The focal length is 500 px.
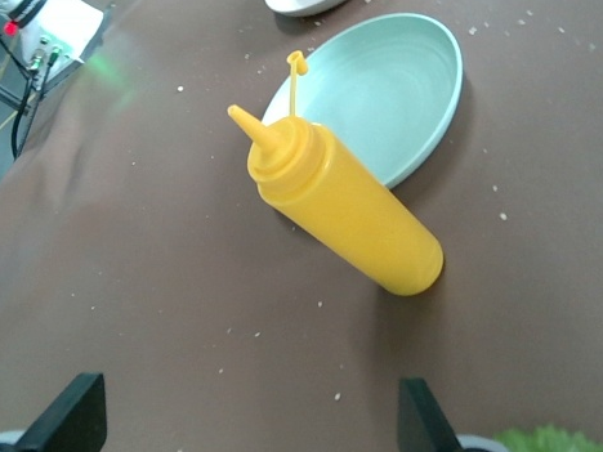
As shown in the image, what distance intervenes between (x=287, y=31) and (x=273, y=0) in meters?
0.045

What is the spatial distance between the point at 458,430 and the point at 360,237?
12.0cm

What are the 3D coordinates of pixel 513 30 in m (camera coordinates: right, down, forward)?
(0.164, -0.152, 0.382)

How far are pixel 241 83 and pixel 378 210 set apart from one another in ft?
1.265

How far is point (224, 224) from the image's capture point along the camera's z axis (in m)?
0.487

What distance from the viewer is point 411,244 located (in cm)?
29.2

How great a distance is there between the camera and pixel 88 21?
1.052 m

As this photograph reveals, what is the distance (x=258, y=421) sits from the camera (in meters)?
0.357

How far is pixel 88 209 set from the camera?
685 mm

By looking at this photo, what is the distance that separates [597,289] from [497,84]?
0.171 meters

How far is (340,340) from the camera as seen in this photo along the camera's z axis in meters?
0.348

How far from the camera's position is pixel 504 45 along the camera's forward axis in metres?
0.380

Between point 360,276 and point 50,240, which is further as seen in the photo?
point 50,240

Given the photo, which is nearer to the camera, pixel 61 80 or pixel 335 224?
pixel 335 224

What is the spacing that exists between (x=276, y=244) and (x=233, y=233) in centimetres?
6.0

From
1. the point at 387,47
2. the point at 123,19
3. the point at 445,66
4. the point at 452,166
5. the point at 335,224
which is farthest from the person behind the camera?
the point at 123,19

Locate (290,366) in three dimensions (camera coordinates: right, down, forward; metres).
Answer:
(-0.008, 0.101, 0.363)

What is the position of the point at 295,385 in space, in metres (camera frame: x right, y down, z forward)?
(-0.004, 0.112, 0.353)

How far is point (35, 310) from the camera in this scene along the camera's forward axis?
0.638 metres

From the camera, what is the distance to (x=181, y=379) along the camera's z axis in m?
0.424

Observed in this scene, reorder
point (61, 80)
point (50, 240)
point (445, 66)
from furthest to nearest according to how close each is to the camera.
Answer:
point (61, 80) > point (50, 240) > point (445, 66)

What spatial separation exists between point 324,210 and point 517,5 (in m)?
0.274

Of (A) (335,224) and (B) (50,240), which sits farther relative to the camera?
(B) (50,240)
